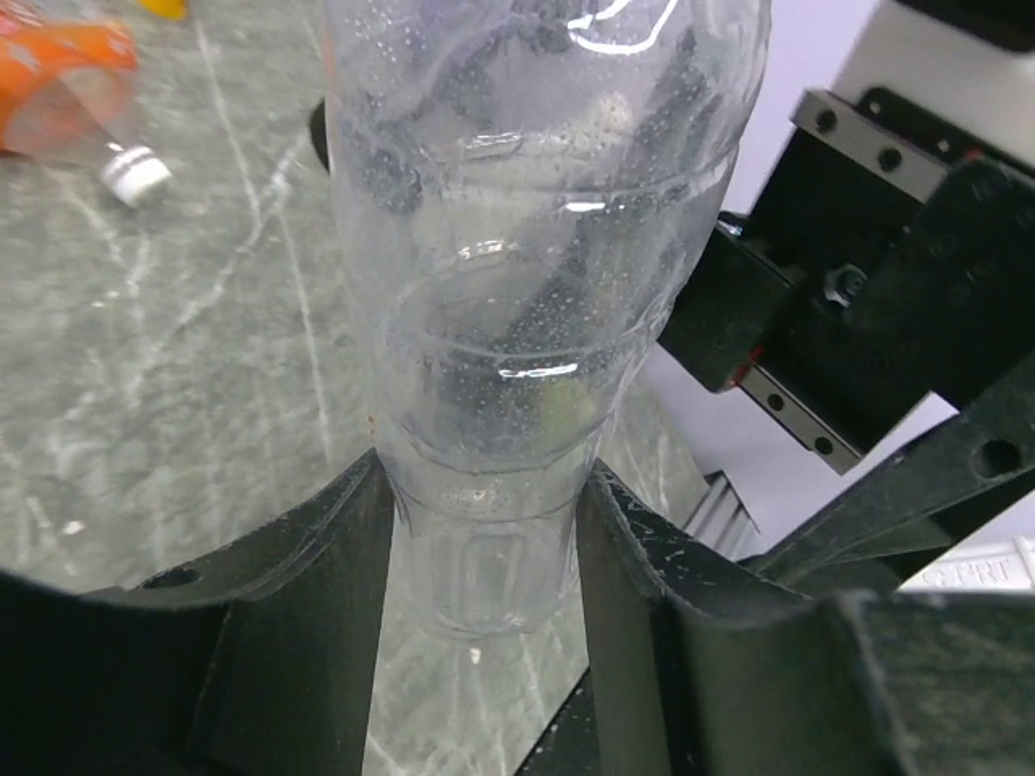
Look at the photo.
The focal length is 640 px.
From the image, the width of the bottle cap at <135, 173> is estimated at 0.029 m.
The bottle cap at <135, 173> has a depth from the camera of 0.334 m.
